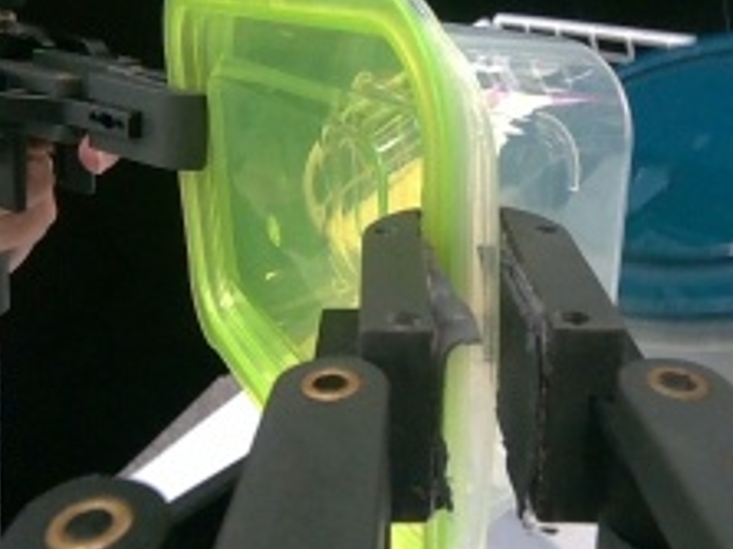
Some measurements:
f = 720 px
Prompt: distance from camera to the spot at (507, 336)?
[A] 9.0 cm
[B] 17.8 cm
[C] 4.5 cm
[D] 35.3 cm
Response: A

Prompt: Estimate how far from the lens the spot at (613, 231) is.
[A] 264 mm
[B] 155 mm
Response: B

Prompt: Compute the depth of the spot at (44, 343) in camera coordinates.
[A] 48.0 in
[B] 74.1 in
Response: A

